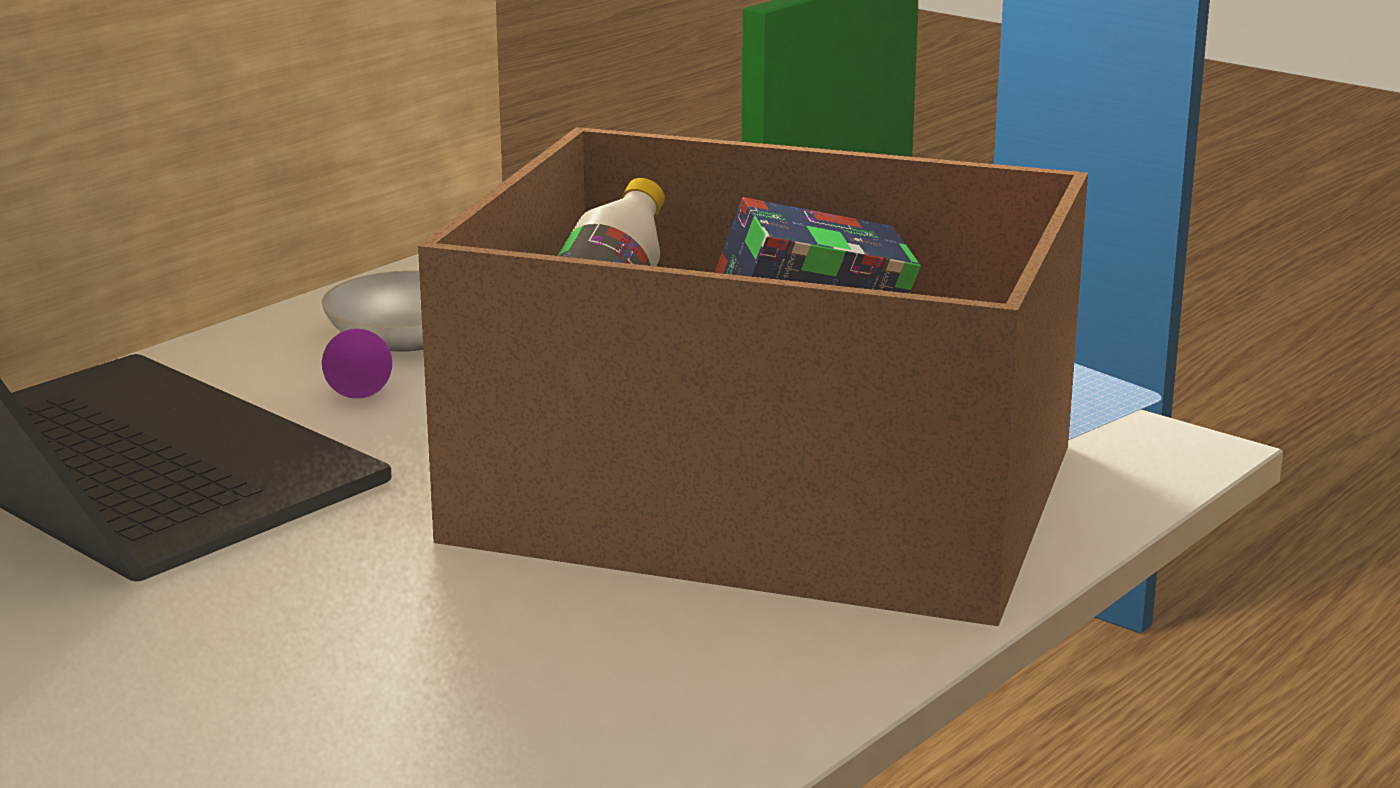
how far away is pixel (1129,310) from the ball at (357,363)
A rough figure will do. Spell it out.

One hundred sixty centimetres

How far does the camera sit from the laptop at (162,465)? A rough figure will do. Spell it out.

One hundred sixty-two centimetres

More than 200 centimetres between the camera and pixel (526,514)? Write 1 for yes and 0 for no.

0

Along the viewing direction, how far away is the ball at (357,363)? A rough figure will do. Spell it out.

One hundred seventy-four centimetres

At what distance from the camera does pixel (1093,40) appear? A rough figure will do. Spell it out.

Two hundred ninety-eight centimetres

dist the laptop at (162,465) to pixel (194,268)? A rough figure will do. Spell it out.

Thirty-two centimetres

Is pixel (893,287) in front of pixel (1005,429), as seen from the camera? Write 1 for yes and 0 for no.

0

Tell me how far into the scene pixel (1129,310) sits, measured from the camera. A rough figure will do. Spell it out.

Three hundred seven centimetres

